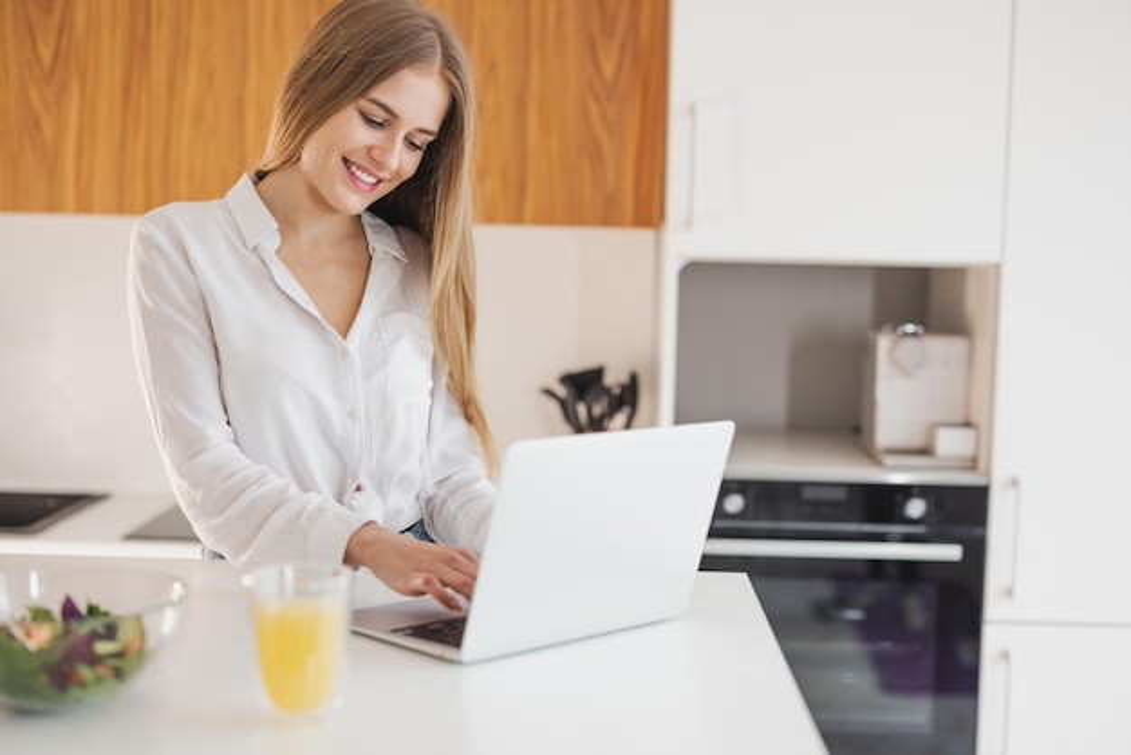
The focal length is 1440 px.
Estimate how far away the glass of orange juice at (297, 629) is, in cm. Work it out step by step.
Edges: (297, 563), (297, 713)
Physical size ≈ 11.2 cm
Apparent size = 713 − 563 = 150 px
Distance from the camera = focal length × physical size ÷ apparent size = 1440 × 11.2 ÷ 150 = 107.5 cm
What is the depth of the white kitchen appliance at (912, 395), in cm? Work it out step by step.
Edges: (914, 323), (914, 467)
Physical size ≈ 28.5 cm
Apparent size = 467 − 323 = 144 px
Distance from the camera = focal length × physical size ÷ apparent size = 1440 × 28.5 ÷ 144 = 285.0 cm
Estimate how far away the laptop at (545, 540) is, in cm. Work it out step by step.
Edges: (354, 612), (709, 533)
Physical size ≈ 32.6 cm
Apparent size = √((709 − 354)² + (612 − 533)²) = 364 px
Distance from the camera = focal length × physical size ÷ apparent size = 1440 × 32.6 ÷ 364 = 129.0 cm
